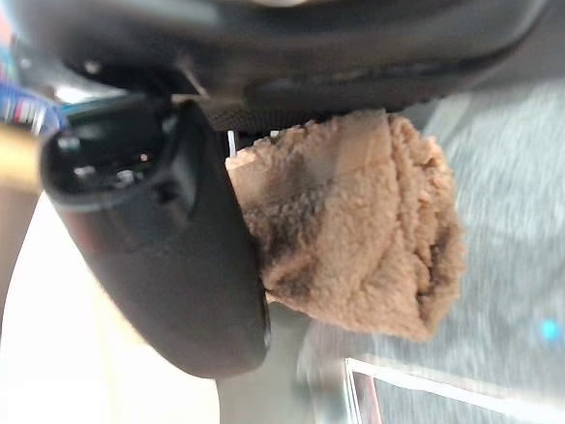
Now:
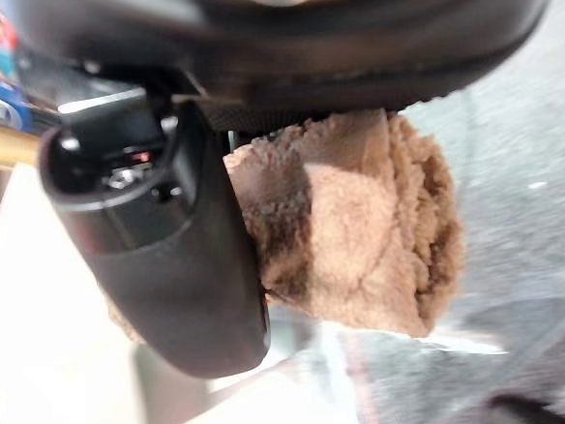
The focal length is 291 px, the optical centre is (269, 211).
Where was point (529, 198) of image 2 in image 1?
out of view
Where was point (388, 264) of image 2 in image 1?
moved
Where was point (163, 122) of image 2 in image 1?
moved
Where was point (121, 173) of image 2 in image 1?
moved
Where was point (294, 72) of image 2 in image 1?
on the gripper
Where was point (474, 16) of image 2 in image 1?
on the gripper
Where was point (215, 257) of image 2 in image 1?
on the gripper
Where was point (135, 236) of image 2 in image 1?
on the gripper
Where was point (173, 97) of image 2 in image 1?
on the gripper
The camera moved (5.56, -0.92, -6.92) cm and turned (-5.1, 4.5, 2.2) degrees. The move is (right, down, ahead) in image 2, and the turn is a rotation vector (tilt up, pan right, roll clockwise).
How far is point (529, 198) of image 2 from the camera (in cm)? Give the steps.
Match in image 1: out of view, so can't triangulate
Estimated depth ~ 40.6 cm
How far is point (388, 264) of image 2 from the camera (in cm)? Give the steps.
Match in image 1: it moved, so can't triangulate
Estimated depth ~ 6.9 cm
